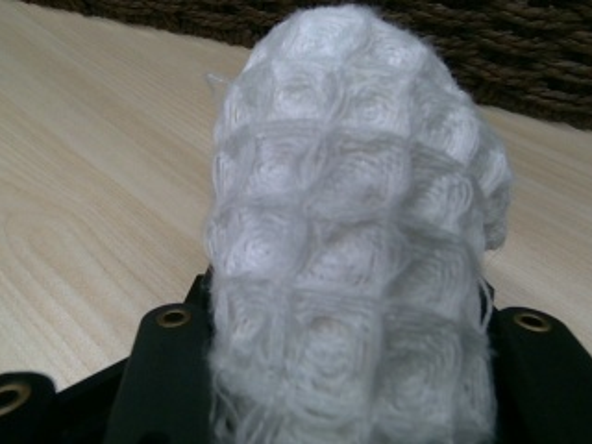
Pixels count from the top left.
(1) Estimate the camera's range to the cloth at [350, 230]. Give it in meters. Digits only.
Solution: 0.063
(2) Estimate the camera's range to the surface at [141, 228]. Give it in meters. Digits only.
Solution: 0.152
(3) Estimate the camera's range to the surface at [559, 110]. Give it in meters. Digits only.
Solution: 0.167
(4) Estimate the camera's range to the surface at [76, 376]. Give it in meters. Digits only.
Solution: 0.128
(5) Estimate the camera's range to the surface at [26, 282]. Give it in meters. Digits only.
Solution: 0.143
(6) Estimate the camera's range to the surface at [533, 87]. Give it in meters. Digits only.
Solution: 0.164
